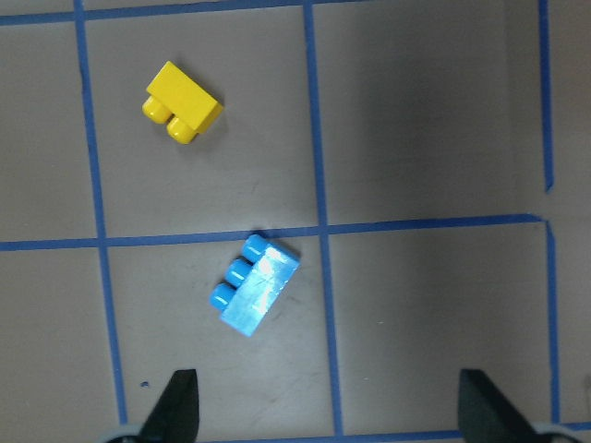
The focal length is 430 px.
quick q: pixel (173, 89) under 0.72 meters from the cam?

yes

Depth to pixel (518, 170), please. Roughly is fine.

About 0.45 meters from the camera.

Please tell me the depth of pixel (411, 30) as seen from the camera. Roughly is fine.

Approximately 0.44 meters.

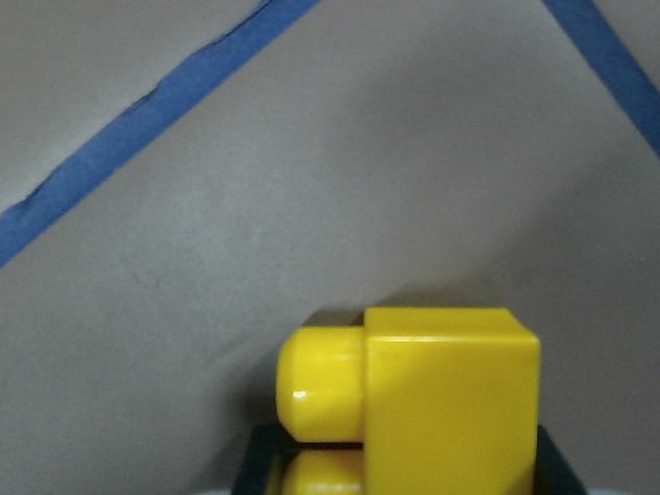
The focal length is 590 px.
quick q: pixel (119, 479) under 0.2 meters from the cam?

yes

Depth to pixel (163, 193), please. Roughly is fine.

About 0.16 meters from the camera.

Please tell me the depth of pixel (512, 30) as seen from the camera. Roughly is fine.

Approximately 0.15 meters.

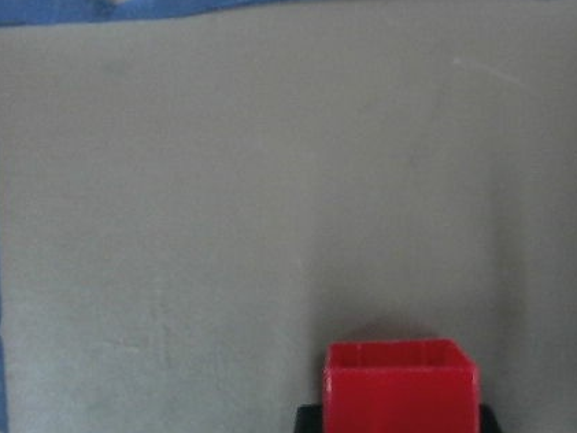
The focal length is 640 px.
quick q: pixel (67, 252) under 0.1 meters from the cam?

no

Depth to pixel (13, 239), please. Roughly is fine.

About 0.17 meters from the camera.

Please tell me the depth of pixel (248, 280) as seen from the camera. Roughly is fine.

Approximately 0.16 meters.

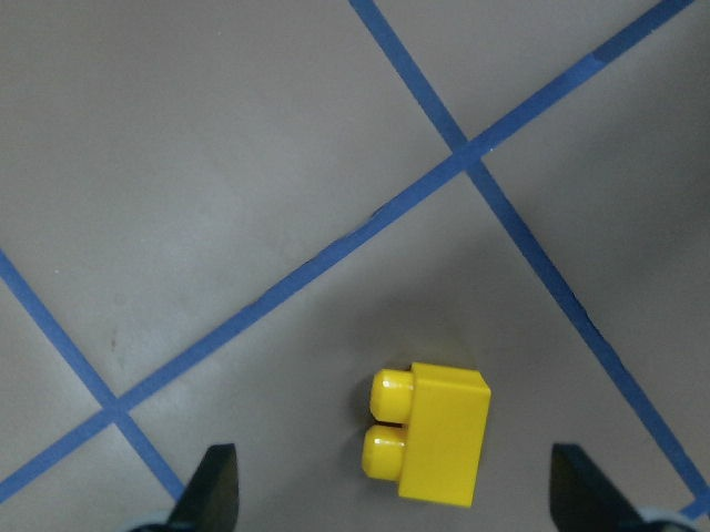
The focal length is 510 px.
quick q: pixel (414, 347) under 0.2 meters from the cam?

no

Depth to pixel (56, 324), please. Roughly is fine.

About 0.28 meters from the camera.

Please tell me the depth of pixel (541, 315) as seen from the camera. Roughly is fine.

Approximately 0.27 meters.

